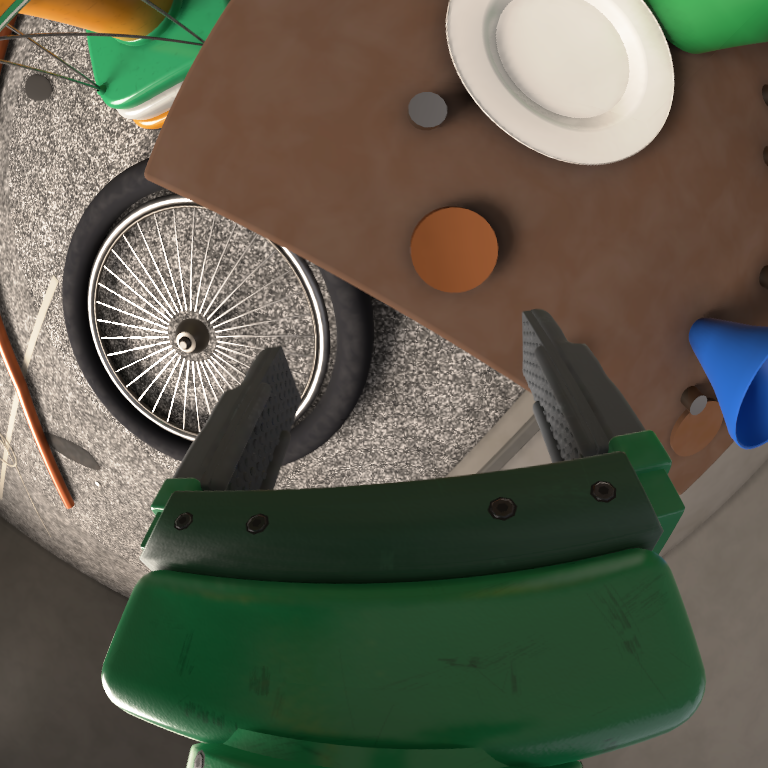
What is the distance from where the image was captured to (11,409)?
1.41 metres

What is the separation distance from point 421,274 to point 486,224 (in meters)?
0.07

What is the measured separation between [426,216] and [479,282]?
0.07 metres

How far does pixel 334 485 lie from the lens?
1.53 meters

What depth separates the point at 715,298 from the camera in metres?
0.30

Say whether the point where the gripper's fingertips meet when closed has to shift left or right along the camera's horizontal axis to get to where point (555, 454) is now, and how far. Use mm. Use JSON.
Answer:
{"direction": "right", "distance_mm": 43}

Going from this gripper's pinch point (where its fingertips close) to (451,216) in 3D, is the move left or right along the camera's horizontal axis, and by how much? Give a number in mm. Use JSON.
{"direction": "right", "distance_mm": 44}

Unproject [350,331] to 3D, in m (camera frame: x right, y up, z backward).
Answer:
(-0.092, 0.145, -1.060)

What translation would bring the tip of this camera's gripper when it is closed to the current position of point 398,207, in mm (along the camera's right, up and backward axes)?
(4, 129, -132)

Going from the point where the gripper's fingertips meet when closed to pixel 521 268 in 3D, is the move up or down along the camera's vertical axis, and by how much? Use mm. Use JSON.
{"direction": "up", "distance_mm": 88}

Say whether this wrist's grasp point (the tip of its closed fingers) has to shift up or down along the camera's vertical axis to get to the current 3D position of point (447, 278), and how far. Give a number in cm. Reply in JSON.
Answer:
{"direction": "up", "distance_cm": 7.4}

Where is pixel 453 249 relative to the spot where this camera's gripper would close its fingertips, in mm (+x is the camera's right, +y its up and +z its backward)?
(46, 95, -135)

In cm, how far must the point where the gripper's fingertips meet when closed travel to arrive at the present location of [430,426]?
123.4

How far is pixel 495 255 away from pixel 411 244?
0.07 metres

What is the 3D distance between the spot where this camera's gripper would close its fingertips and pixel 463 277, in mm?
174

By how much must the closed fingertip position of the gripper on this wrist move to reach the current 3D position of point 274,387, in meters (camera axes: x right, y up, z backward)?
(-0.048, -0.012, 0.014)

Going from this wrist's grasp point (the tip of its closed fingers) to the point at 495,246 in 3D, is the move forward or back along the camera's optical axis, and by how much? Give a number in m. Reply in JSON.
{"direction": "forward", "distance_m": 0.132}

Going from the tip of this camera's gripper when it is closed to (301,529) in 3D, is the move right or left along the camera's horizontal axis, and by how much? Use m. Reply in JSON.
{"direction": "left", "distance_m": 0.022}

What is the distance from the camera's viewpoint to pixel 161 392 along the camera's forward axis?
1.23 metres

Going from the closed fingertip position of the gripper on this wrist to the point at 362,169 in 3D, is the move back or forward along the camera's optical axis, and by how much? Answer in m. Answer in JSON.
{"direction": "forward", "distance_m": 0.116}
